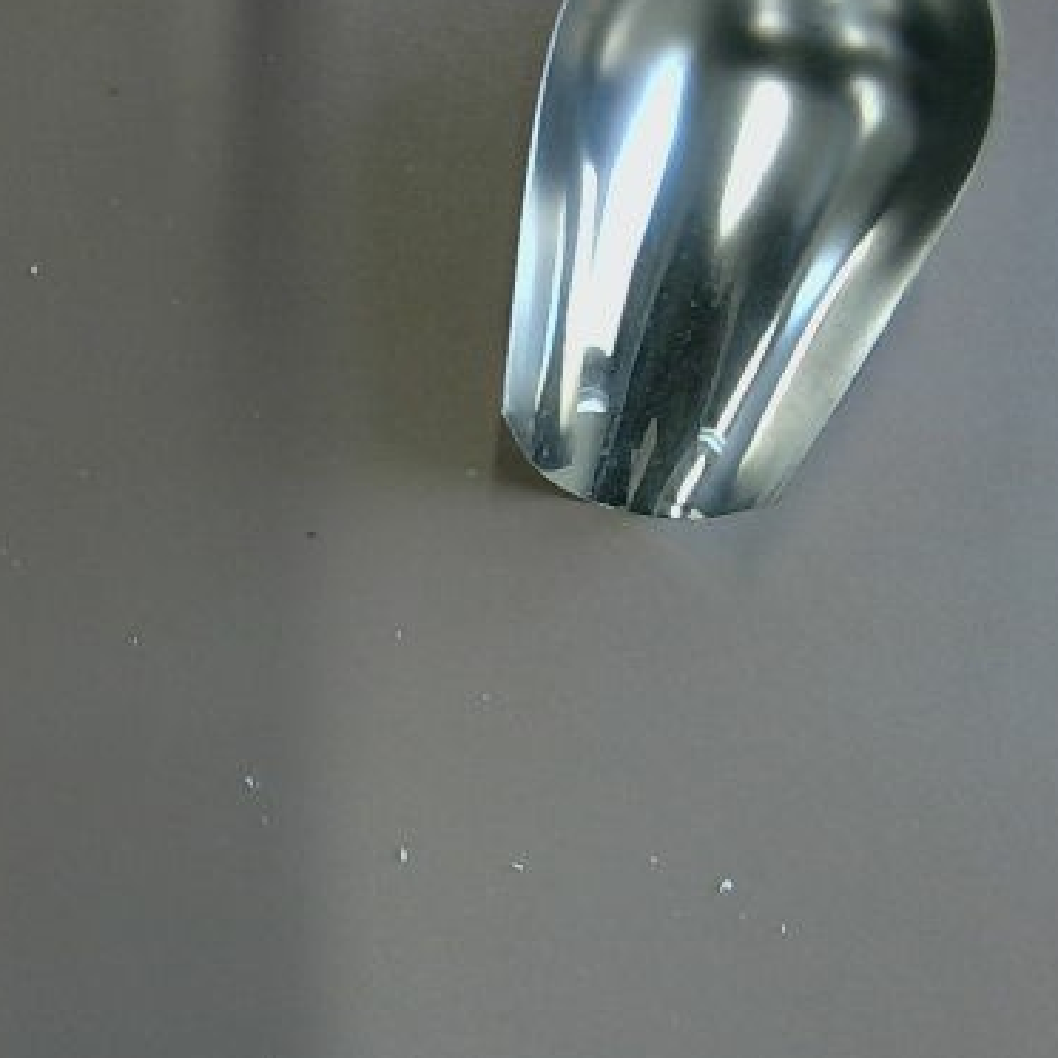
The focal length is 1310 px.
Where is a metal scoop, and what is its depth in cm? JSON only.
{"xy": [743, 223], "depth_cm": 30.4}
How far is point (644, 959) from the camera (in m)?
0.329
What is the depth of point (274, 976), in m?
0.333
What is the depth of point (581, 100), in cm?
29.3
